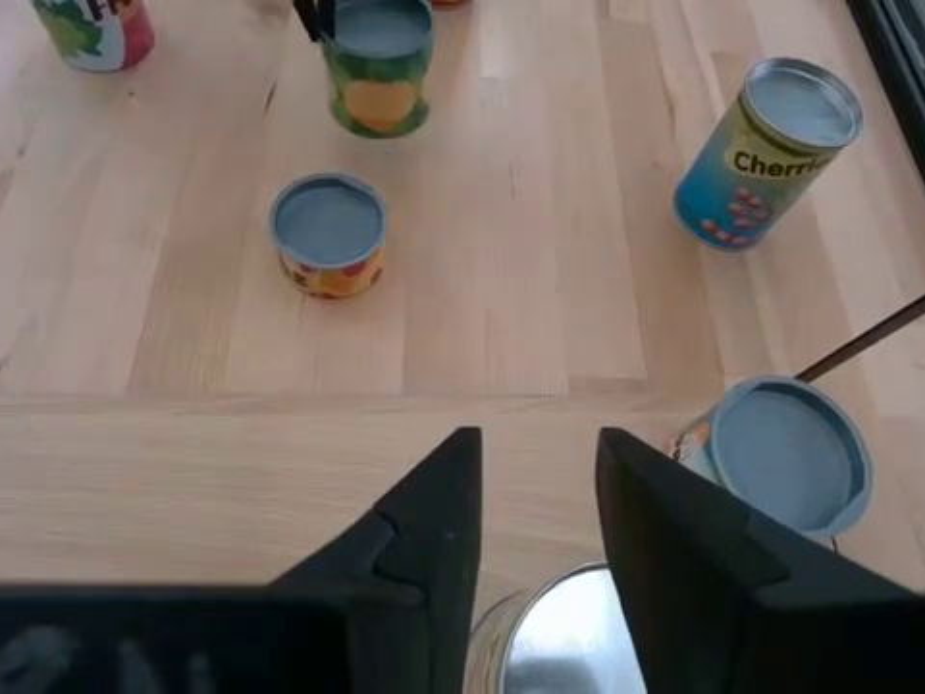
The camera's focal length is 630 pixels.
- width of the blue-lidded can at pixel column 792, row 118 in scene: 63 millimetres.
